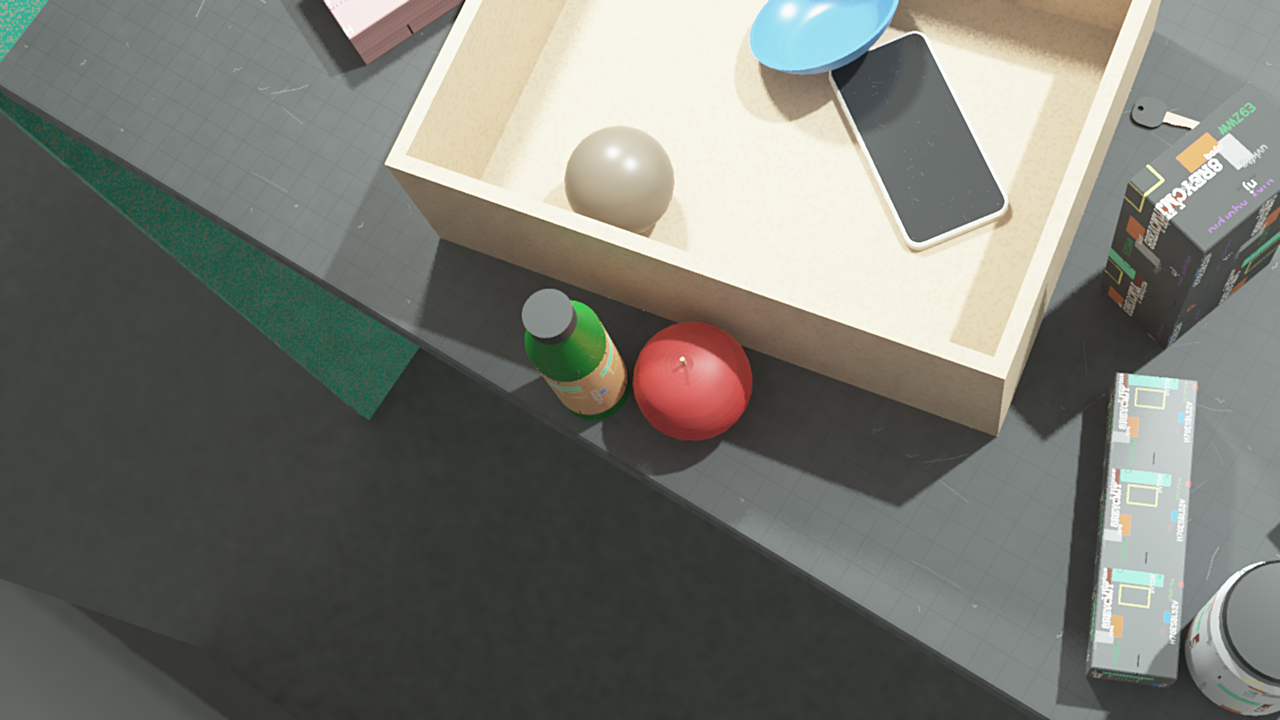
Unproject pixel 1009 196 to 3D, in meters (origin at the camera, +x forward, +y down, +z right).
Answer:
(1.059, -0.106, 0.241)

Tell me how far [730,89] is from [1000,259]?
0.220 metres

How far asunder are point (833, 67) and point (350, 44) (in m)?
0.362

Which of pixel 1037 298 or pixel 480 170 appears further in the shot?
pixel 480 170

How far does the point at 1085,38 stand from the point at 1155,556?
35.9 centimetres

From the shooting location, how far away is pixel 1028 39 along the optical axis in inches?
42.95

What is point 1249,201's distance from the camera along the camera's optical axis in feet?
2.834

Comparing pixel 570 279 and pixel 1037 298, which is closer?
pixel 1037 298

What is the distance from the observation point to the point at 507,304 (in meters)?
1.099

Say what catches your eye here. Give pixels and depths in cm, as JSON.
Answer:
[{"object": "phone", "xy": [918, 141], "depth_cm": 107.3}, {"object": "bowl", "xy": [817, 32], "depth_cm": 111.0}]

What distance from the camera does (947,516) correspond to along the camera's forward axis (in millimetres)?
1003

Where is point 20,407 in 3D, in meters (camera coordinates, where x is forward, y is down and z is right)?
(2.166, 0.063, -0.825)

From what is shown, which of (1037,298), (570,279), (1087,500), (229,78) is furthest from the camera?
(229,78)

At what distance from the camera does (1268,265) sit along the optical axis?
1018mm

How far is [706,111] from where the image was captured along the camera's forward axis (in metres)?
1.115

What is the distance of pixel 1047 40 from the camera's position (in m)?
1.088

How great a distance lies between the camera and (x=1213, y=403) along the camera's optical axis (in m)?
0.997

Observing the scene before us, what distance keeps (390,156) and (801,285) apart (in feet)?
0.910
